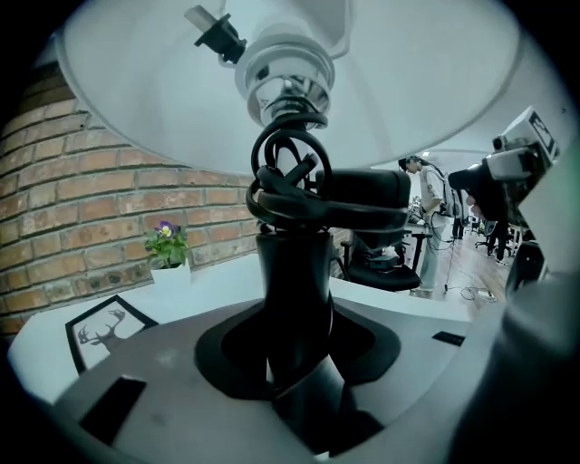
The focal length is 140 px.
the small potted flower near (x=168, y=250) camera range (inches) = 8.2
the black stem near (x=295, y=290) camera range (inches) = 2.6
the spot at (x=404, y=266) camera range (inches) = 33.6
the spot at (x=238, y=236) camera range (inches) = 18.0
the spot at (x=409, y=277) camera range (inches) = 26.8
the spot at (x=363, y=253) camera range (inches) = 45.1
